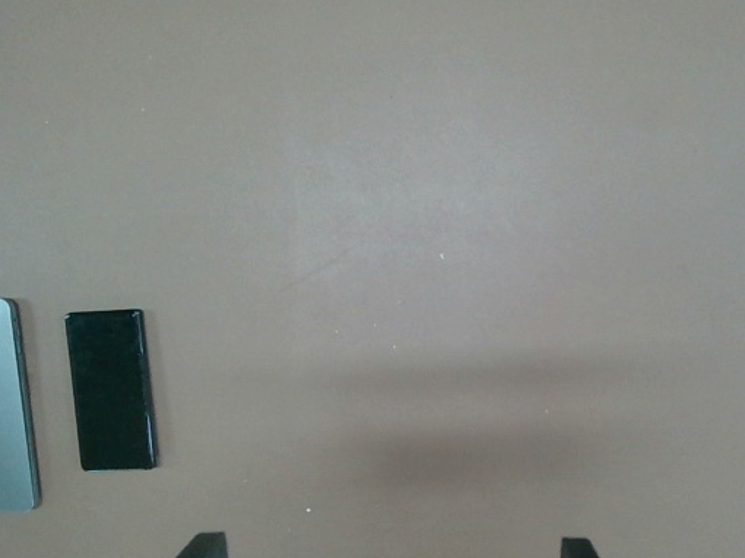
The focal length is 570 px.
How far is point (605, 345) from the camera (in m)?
0.546
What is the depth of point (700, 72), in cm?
51.4
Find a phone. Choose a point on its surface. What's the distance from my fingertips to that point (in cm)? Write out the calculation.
Where the fingertips would meet: pixel (400, 549), depth ≈ 16.4 cm
Phone: pixel (107, 348), depth ≈ 54.0 cm
Forward = object depth - fingertip depth = 54.0 - 16.4 = 37.6 cm
Right of the fingertips ≈ -30.7 cm
Down from the fingertips ≈ -5.6 cm
Total distance = sqrt(forward^2 + right^2 + down^2) = sqrt(37.6^2 + (-30.7)^2 + (-5.6)^2) = 48.9 cm
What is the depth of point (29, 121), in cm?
51.9
